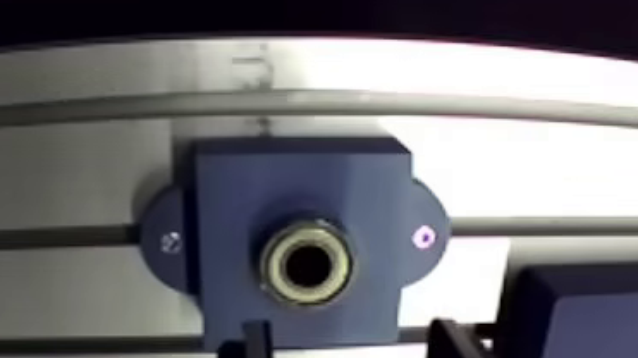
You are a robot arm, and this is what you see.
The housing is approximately 7.8 cm in width.
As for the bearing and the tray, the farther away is the tray.
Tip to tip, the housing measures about 11.9 cm.
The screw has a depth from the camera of 24.5 cm.
